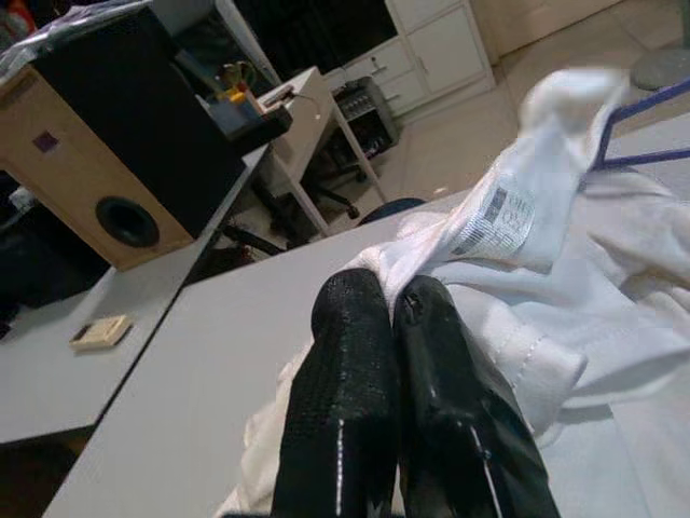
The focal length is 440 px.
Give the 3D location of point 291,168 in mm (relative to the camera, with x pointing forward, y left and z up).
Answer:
(1039, 121, 218)

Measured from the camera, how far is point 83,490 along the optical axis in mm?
421

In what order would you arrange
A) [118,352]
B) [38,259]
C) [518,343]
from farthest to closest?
[38,259]
[118,352]
[518,343]

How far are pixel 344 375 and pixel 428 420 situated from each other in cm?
1.3

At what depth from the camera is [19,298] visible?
942 mm

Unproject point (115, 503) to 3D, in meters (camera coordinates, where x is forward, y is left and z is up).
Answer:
(0.384, 0.198, -0.213)

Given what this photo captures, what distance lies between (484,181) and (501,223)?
0.037ft

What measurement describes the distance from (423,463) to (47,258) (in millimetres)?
962

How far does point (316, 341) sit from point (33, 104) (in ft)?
2.35

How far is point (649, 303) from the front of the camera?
0.627 ft

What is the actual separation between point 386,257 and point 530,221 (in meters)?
0.05

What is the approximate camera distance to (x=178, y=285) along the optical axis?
0.67 meters

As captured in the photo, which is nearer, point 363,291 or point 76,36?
point 363,291

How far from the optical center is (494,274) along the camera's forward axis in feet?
0.36

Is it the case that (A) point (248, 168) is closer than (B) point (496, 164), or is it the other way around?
(B) point (496, 164)

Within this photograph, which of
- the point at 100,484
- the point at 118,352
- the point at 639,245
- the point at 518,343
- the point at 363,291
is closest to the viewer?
the point at 363,291

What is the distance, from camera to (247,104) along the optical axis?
100.6cm

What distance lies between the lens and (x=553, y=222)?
12.3cm

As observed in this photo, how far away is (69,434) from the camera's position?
0.52m

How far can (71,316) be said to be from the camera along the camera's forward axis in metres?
0.81

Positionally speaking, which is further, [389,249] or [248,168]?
[248,168]

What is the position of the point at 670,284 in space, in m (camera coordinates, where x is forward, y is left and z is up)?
(0.192, -0.146, -0.010)

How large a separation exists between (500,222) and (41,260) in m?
0.96
